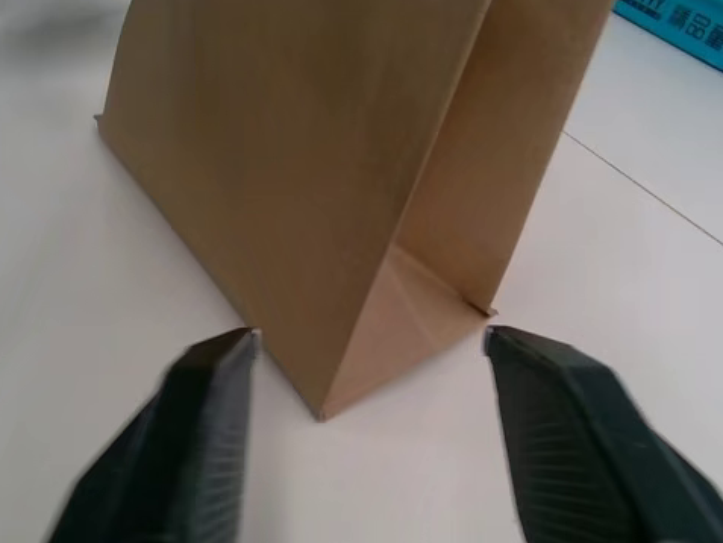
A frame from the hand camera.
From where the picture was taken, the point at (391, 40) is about 17 centimetres away.
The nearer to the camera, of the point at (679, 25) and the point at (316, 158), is the point at (316, 158).
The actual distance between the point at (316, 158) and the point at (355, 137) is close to 2 centimetres.
